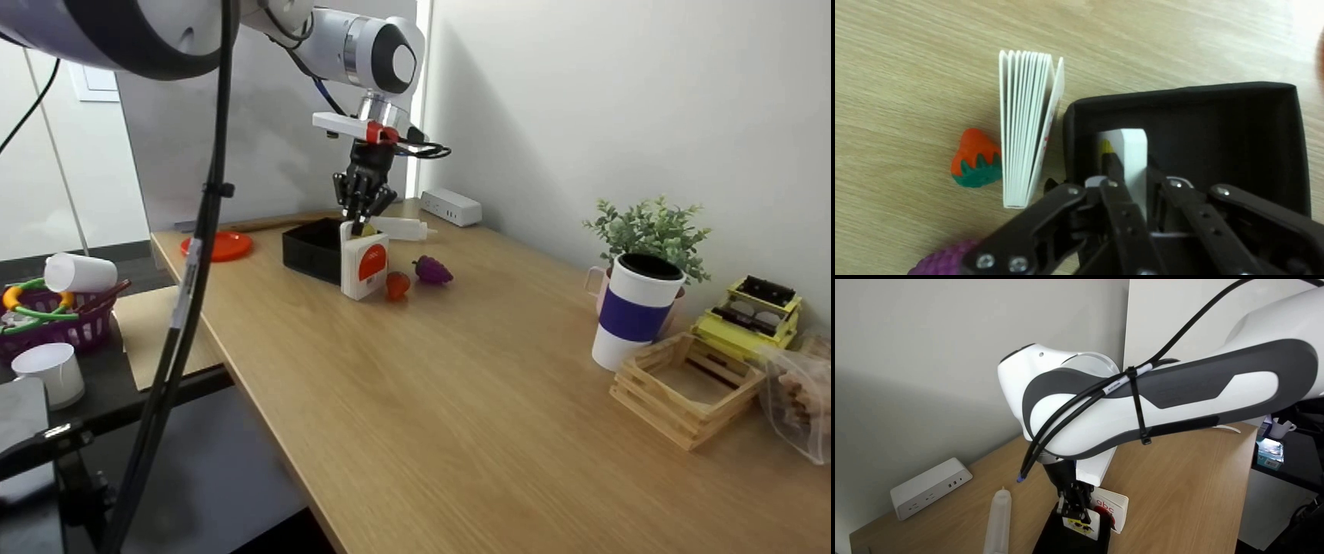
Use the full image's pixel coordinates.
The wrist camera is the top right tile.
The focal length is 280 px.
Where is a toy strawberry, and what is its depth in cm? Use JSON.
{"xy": [976, 159], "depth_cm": 21.1}
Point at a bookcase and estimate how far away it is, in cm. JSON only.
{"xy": [1232, 141], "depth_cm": 25.9}
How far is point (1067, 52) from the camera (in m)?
0.26
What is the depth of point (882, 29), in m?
0.25
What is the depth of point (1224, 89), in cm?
19.7
